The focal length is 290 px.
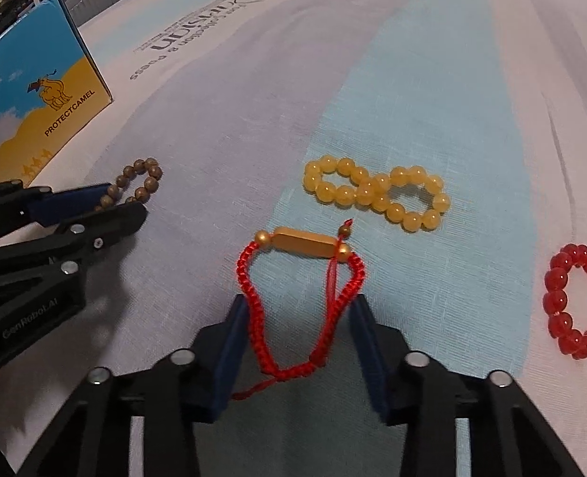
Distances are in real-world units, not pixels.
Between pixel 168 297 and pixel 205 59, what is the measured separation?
0.217 metres

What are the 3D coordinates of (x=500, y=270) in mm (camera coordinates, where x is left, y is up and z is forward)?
(-107, -17, 123)

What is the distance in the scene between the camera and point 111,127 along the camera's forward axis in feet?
0.602

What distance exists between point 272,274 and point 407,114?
0.142m

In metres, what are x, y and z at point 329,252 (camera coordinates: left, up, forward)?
(-0.016, -0.006, 0.129)

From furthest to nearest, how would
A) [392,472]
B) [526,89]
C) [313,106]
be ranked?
[526,89] → [313,106] → [392,472]

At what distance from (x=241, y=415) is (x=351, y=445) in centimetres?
4.8

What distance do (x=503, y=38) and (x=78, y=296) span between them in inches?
20.58

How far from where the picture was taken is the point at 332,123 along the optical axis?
0.565 feet

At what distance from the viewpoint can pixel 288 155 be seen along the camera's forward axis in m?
0.161

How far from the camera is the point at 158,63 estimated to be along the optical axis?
22.9cm

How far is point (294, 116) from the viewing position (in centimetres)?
17.7

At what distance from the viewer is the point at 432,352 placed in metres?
0.111

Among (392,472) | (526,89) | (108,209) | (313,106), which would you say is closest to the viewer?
(392,472)

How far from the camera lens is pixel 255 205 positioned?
0.481 feet

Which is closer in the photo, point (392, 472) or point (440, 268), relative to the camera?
point (392, 472)

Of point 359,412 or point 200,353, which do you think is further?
point 359,412

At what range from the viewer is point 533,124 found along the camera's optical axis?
175mm

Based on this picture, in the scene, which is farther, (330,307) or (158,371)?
(330,307)

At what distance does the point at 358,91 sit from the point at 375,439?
8.40 inches

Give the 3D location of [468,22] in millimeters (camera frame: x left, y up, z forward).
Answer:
(-252, 313, 276)

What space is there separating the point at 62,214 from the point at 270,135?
5.25 inches

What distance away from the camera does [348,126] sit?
17.1 centimetres
